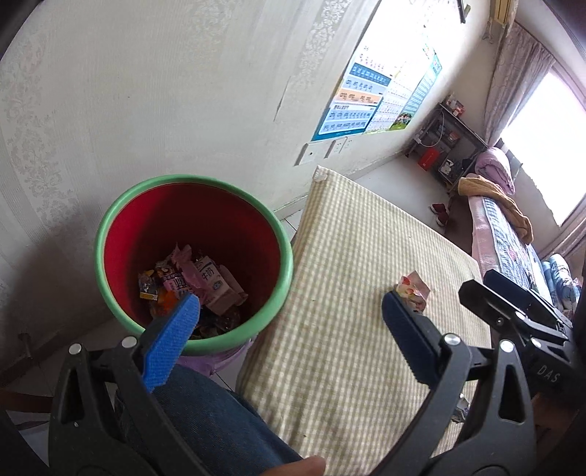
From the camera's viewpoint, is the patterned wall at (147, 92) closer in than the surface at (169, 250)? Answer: yes
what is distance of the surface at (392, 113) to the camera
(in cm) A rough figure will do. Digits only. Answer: 98
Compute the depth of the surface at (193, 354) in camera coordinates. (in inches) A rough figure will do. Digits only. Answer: 7
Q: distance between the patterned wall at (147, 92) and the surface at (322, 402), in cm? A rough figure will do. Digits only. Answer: 46
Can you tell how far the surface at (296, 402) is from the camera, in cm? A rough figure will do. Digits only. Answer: 19
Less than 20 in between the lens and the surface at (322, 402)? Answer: yes
